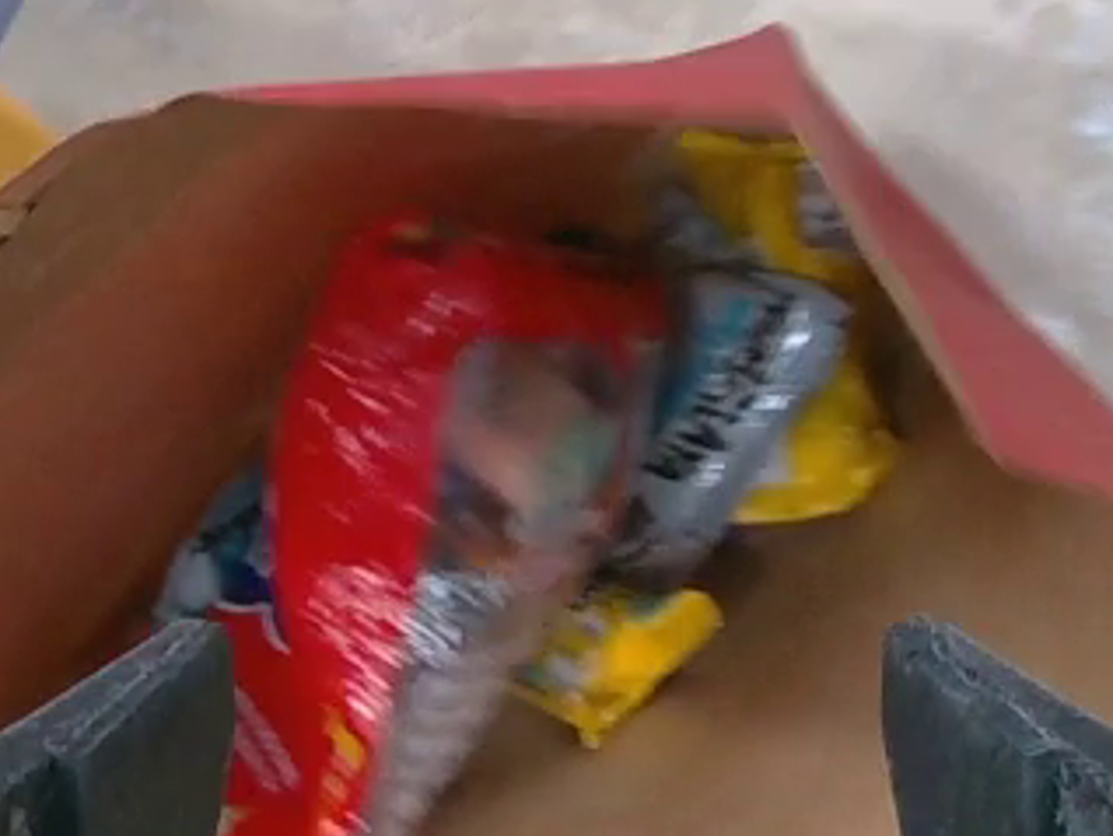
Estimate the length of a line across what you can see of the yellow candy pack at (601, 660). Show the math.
True size ~ 4.9 cm
Edges: (549, 713), (666, 596)
Size in pixels = sqrt((666 - 549)**2 + (713 - 596)**2) = 165 px
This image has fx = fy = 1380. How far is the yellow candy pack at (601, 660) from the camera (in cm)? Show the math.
Distance from the camera = focal length * true size / size in pixels = 1380 * 4.9 / 165 = 41.0 cm
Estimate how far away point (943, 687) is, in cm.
12.7
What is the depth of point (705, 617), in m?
0.41
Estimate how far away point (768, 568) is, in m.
0.44
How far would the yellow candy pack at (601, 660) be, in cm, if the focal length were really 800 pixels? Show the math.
Distance from the camera = focal length * true size / size in pixels = 800 * 4.9 / 165 = 23.8 cm
